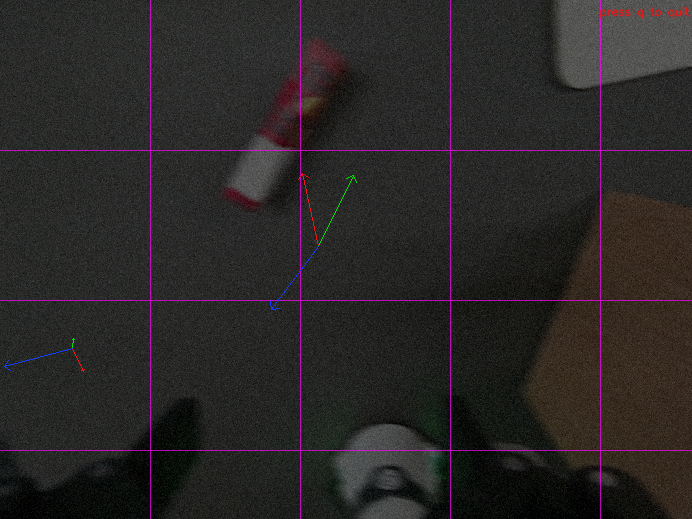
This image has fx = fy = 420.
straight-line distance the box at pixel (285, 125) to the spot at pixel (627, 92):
17.9 inches.
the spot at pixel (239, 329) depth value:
26.3 inches.
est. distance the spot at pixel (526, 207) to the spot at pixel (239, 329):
18.6 inches.
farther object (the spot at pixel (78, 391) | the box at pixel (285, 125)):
The spot at pixel (78, 391).
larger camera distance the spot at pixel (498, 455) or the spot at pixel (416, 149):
The spot at pixel (416, 149).
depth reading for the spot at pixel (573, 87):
21.6 inches.
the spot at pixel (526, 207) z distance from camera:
23.8 inches.
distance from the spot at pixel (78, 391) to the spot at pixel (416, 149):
26.8 inches.
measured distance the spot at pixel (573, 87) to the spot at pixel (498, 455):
23.0 inches.
